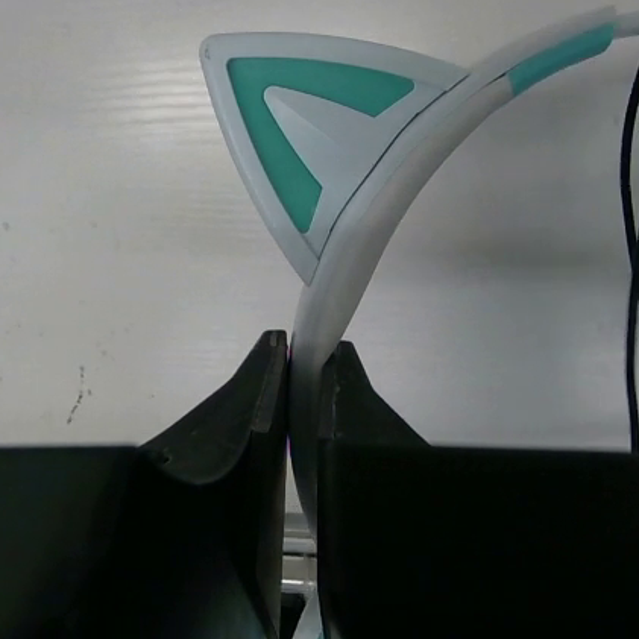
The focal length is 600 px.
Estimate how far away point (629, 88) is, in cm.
26.6
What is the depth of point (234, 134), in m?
0.117
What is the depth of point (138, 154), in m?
0.302
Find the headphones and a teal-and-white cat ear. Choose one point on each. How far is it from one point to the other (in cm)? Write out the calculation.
Headphones: at (339, 125), depth ≈ 11.5 cm
Teal-and-white cat ear: at (311, 108), depth ≈ 11.5 cm
Offset across the image ≈ 0.6 cm
Depth offset = 11.5 - 11.5 = 0.0 cm
Distance = √(offset across the image² + depth offset²) = √(0.6² + 0.0²) = 0.6 cm
